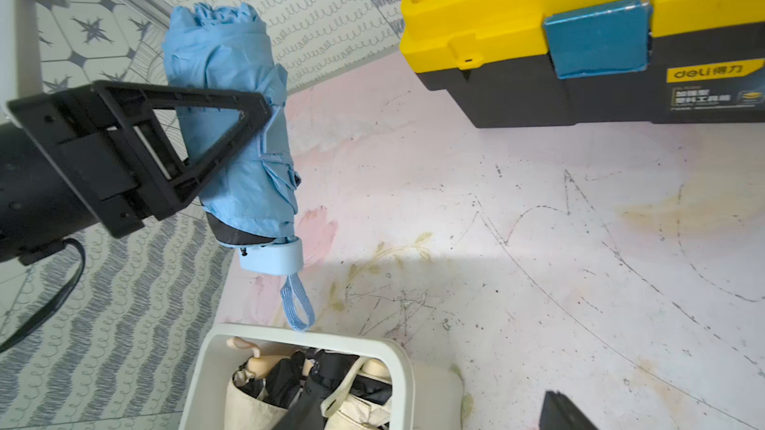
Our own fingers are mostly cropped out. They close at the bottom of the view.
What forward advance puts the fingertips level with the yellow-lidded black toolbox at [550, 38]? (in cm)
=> 21.3 cm
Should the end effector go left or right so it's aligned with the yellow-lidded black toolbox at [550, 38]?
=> right
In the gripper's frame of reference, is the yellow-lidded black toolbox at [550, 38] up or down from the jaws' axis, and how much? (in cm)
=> up: 10.2 cm
